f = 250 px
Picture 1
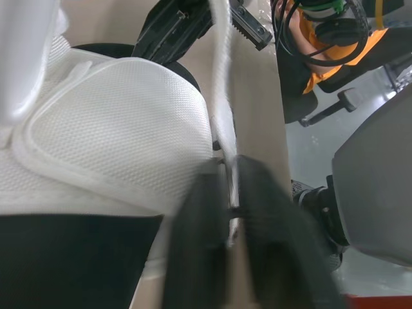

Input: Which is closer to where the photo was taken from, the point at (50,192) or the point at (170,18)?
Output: the point at (50,192)
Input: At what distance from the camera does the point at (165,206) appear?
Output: ~0.085 m
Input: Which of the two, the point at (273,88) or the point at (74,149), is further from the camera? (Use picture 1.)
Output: the point at (273,88)
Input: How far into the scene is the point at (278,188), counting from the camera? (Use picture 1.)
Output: ~0.074 m
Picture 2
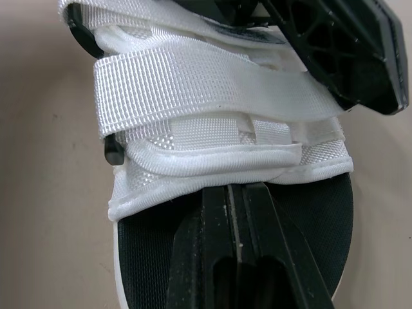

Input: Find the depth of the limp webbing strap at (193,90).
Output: ~0.076 m
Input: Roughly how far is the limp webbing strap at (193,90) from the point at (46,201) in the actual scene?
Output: ~0.079 m
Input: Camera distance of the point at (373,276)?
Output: ~0.101 m
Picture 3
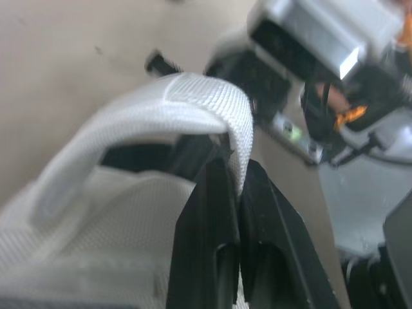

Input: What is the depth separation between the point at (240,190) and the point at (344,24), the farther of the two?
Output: ~0.021 m
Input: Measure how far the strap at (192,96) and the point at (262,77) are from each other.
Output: ~0.078 m
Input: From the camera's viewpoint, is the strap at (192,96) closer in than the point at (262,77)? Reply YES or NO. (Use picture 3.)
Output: YES
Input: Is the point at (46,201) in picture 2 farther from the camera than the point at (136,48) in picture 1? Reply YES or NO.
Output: NO
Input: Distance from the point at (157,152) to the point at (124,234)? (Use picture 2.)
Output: ~0.029 m
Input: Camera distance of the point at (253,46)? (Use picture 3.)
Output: ~0.128 m
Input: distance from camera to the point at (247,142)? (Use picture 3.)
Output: ~0.073 m
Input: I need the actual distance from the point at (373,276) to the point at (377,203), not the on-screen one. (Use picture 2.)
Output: ~0.034 m
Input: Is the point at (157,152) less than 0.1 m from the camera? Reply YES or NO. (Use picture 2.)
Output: YES
